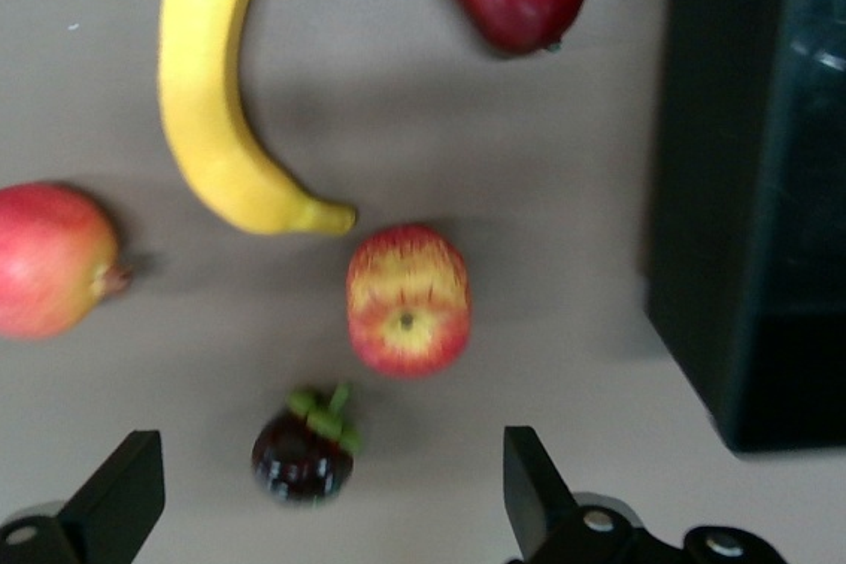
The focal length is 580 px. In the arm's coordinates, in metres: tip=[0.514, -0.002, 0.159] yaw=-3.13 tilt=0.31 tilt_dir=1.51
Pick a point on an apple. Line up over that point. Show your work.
Apple: at (406, 282)
Going straight down, the gripper lands at: (360, 215)
Offset right in the picture ≈ 0.024 m
Offset up in the picture ≈ -0.014 m
Picture right, in the arm's axes = (cos(yaw), sin(yaw)) = (cos(-3.13), sin(-3.13)) = (-1.000, -0.012)
Picture up, in the arm's axes = (-sin(yaw), cos(yaw)) = (0.012, -1.000)
Move = offset right × picture right + offset up × picture up = 0.024 × (-1.000, -0.012) + (-0.014) × (0.012, -1.000) = (-0.024, 0.014) m
New position = tip + move = (0.514, -0.002) + (-0.024, 0.014) = (0.490, 0.012) m
Distance to move = √((-0.024)² + 0.014²) = 0.028 m
Lined up already (within 0.02 m)? 0.028 ≥ 0.02, so no
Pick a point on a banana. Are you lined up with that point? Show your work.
Banana: at (224, 164)
Going straight down, the gripper lands at: (360, 215)
Offset right in the picture ≈ -0.065 m
Offset up in the picture ≈ 0.040 m
Picture right, in the arm's axes = (cos(yaw), sin(yaw)) = (cos(-3.13), sin(-3.13)) = (-1.000, -0.012)
Picture up, in the arm's axes = (-sin(yaw), cos(yaw)) = (0.012, -1.000)
Move = offset right × picture right + offset up × picture up = -0.065 × (-1.000, -0.012) + 0.040 × (0.012, -1.000) = (0.065, -0.039) m
New position = tip + move = (0.514, -0.002) + (0.065, -0.039) = (0.579, -0.041) m
Distance to move = √(0.065² + (-0.039)²) = 0.076 m
Lined up (within 0.02 m)? 0.076 ≥ 0.02, so no
